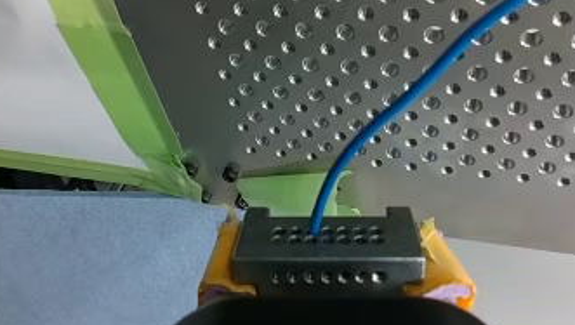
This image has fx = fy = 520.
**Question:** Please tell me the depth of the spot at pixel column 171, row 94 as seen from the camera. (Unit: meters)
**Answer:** 0.318 meters

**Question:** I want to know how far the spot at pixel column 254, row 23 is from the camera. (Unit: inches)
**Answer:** 10.2 inches

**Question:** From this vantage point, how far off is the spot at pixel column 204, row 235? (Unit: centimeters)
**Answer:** 43.8 centimeters

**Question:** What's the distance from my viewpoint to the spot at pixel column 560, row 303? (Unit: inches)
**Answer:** 15.1 inches

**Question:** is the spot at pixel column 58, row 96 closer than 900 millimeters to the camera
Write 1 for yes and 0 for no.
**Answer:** 1

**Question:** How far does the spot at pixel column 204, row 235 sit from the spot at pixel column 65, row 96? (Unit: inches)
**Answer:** 6.1 inches

